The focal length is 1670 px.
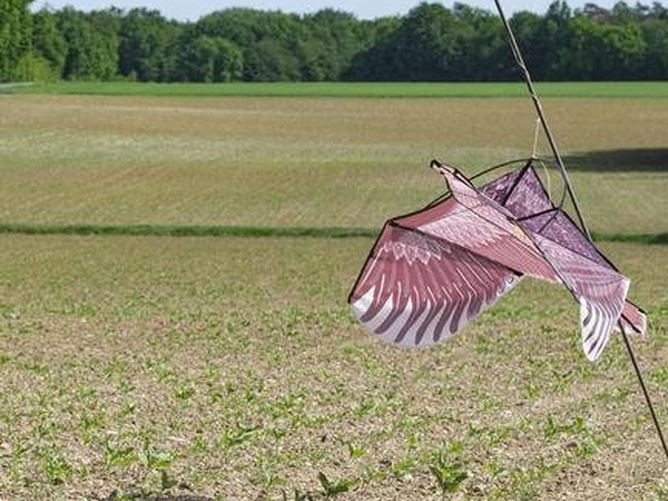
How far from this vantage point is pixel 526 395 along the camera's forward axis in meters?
16.3

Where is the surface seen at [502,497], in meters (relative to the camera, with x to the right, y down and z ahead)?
(1.15, 1.69, 11.45)

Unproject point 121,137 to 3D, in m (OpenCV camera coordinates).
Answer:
(-9.94, -5.26, 78.22)

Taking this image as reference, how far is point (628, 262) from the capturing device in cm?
3481

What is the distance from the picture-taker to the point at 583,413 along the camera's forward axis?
1515 cm

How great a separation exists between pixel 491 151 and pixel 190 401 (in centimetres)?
5924

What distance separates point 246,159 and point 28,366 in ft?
167

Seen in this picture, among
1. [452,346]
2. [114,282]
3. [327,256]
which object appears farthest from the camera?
[327,256]

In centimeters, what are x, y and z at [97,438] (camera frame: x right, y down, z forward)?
(-186, 148, 1313)

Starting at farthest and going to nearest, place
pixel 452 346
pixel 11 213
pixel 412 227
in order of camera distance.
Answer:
pixel 11 213
pixel 452 346
pixel 412 227

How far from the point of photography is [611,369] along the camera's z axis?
1823 cm

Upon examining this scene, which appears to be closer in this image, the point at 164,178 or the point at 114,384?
the point at 114,384

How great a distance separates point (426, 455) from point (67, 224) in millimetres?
30173

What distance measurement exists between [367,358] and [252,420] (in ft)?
15.2

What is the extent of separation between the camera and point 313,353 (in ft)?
62.9

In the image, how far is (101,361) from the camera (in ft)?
59.1

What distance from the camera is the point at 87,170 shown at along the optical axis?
60.6 meters

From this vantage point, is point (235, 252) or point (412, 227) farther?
point (235, 252)

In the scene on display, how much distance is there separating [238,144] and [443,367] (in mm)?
59988

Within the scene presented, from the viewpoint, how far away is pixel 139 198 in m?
50.2

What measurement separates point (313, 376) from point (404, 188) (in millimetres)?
37771

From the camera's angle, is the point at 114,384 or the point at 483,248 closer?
the point at 483,248

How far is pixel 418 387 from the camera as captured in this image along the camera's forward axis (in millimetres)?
16500
